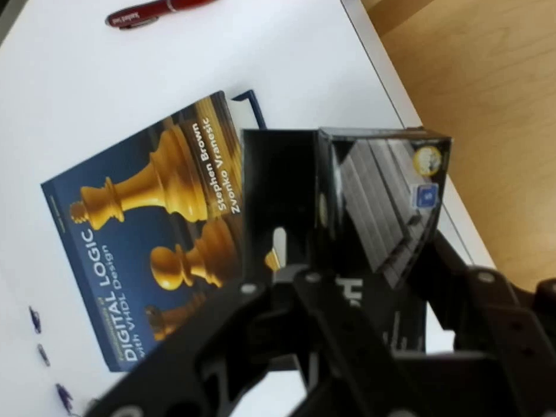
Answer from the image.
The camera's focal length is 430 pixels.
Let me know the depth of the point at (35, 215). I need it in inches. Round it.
From where the picture was taken, the point at (35, 215) is about 22 inches away.
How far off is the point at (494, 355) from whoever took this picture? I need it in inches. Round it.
The distance between the lens and the point at (494, 355) is 3 inches.
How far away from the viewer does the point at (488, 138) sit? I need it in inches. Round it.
The camera's distance to the point at (488, 138) comes out to 15 inches.
